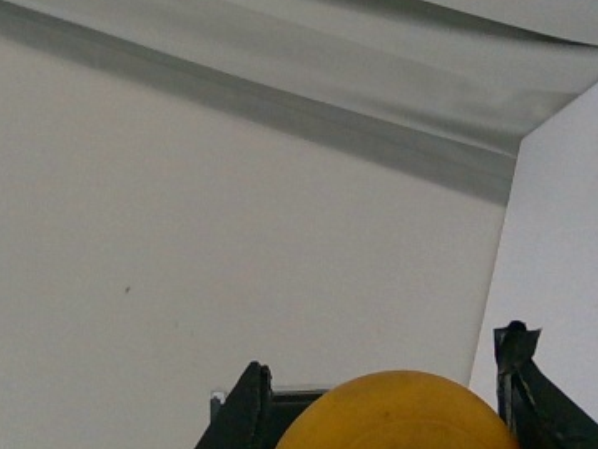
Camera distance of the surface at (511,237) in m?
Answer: 0.788 m.
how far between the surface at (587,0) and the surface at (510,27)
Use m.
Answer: 0.075 m.
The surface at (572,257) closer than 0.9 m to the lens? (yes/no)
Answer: Yes.
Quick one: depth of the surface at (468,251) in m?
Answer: 0.858 m.
